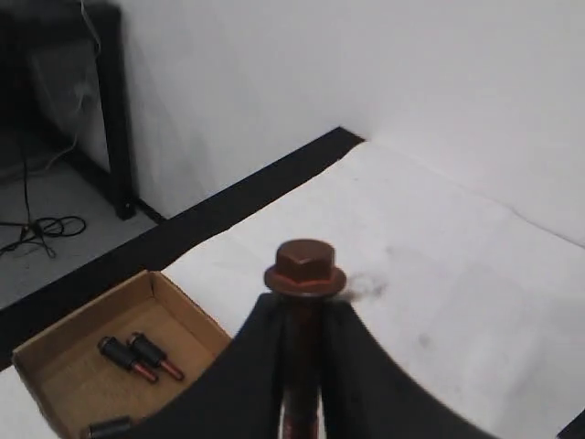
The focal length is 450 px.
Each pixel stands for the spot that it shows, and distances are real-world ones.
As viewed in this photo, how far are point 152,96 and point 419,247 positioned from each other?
0.90 m

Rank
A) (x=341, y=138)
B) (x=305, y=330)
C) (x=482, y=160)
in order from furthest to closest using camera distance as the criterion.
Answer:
(x=341, y=138)
(x=482, y=160)
(x=305, y=330)

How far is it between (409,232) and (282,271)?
0.57 m

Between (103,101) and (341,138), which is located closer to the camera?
(341,138)

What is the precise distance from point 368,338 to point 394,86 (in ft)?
2.23

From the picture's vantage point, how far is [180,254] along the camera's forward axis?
57.5 cm

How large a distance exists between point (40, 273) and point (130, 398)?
1110 millimetres

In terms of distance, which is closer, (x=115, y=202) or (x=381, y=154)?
(x=381, y=154)

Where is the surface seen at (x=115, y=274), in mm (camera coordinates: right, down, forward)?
(-211, 89, 541)

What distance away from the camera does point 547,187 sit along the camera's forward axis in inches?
25.15

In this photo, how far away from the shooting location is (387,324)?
21.18 inches

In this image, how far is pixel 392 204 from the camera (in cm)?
69.3

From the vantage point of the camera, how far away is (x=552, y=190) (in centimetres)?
63.7

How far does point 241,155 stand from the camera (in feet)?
3.60

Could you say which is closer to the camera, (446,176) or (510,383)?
(510,383)

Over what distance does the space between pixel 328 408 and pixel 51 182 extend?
178.6 centimetres

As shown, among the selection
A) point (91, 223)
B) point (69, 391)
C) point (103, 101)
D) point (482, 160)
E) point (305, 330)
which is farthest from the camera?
point (91, 223)

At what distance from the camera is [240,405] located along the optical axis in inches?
2.68

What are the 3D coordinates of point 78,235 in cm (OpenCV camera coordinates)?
(-70.7, 11.7, 149.5)

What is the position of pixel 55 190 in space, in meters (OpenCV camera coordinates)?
(-0.849, -0.033, 1.626)

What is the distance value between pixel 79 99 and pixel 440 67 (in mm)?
1153

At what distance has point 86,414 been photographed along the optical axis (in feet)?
1.39

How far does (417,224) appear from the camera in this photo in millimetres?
668
